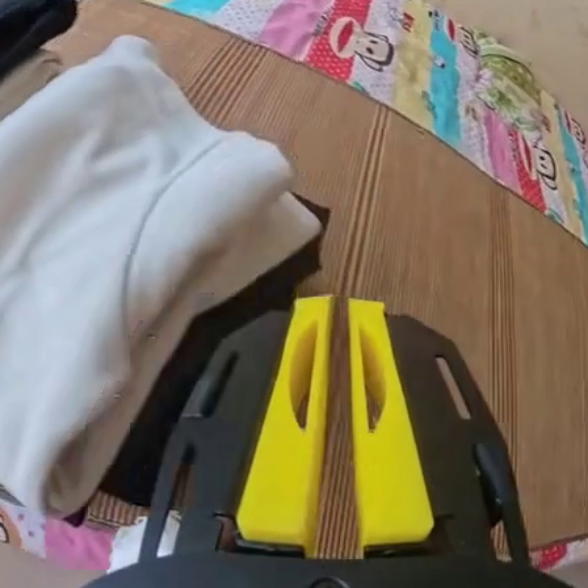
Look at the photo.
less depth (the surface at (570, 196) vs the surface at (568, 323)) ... the surface at (568, 323)
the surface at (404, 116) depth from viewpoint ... 71.9 cm
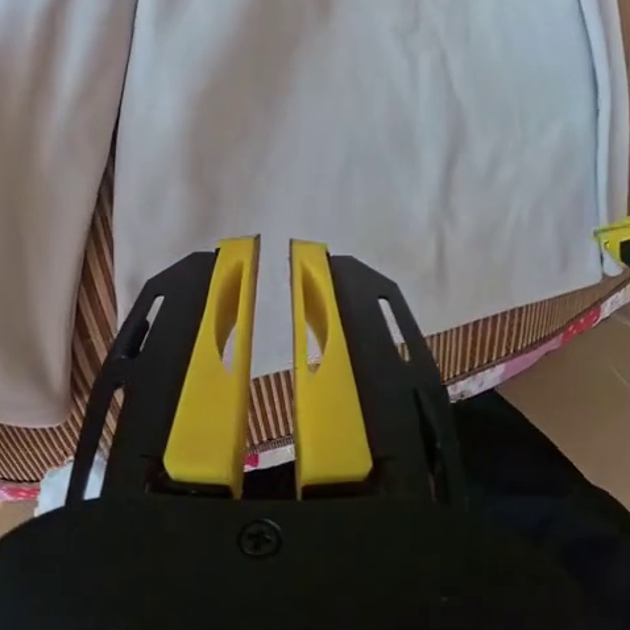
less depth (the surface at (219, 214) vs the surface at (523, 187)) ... the surface at (219, 214)
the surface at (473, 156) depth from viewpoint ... 29.0 cm
